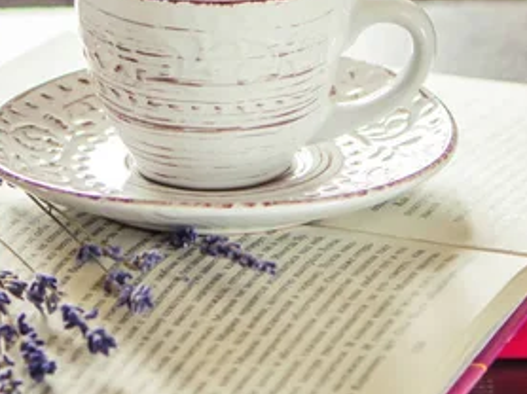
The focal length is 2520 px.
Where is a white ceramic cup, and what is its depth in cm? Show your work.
Position in the image: (232, 52)
Edges: (84, 40), (429, 67)
Apparent size = √((429 - 84)² + (67 - 40)²) = 346 px
True size ≈ 10.4 cm
Distance = focal length · true size / apparent size = 2520 · 10.4 / 346 = 75.7 cm
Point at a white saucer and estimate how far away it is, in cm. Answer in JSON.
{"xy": [114, 188], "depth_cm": 77.2}
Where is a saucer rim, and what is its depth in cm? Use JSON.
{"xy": [184, 196], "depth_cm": 76.3}
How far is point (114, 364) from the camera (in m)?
0.684
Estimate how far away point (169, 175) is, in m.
0.769
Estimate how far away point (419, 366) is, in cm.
67.4
